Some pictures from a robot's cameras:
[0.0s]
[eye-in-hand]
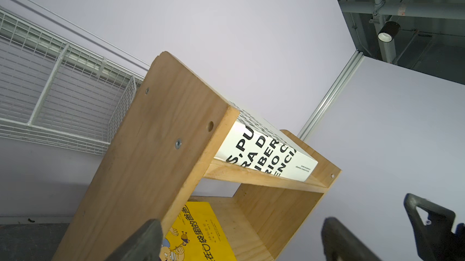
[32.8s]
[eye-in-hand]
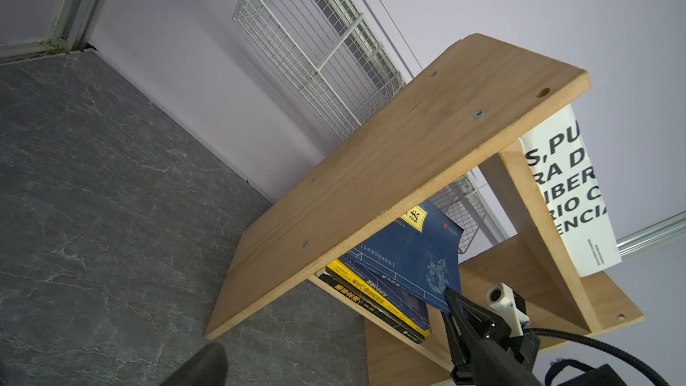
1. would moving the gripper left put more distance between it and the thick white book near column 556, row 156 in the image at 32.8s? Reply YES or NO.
YES.
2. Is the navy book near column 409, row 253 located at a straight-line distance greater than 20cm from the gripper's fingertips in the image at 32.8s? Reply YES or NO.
YES.
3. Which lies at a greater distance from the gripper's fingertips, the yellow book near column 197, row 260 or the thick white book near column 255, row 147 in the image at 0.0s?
The yellow book.
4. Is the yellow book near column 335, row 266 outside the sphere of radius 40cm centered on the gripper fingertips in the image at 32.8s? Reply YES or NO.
NO.
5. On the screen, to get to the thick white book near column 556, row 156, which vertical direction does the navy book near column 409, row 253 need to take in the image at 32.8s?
Up.
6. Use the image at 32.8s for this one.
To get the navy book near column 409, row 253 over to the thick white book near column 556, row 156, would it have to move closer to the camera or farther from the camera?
Closer.
